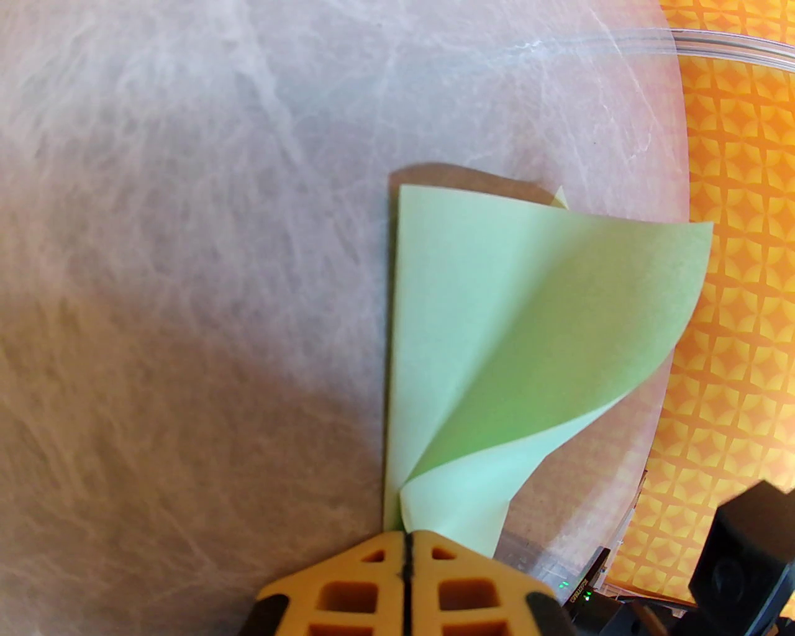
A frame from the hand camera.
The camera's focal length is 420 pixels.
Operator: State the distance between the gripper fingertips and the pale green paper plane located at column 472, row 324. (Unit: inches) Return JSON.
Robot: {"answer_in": 2.1}
